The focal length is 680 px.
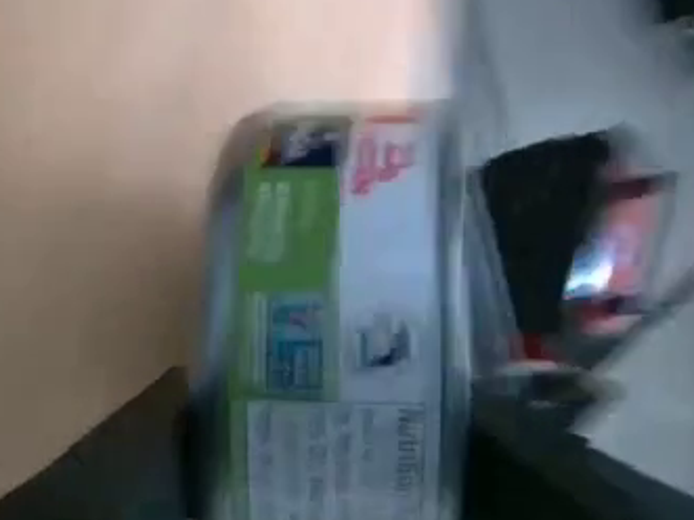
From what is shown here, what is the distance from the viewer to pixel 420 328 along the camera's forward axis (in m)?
0.083

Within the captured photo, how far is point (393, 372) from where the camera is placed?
0.082m

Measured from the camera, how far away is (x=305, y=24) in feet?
0.549

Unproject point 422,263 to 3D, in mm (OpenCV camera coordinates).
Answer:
(9, 0, 85)

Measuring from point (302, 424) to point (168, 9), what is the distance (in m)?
0.100

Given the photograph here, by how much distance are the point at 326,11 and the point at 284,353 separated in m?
0.116

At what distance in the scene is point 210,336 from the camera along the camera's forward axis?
0.084m

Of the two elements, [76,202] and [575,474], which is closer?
[575,474]

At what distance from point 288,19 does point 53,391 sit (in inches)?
3.99

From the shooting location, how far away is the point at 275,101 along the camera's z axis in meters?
0.159

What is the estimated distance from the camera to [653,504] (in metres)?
0.068

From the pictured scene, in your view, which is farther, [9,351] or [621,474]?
[9,351]

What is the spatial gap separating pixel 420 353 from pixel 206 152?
0.265 ft

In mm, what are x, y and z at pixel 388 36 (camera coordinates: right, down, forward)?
(10, -60, 186)

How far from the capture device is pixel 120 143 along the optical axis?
133mm

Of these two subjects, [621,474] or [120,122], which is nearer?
[621,474]

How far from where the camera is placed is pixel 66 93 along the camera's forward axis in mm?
126

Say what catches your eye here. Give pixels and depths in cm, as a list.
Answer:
- green-labelled can [334, 351]: 8.2 cm
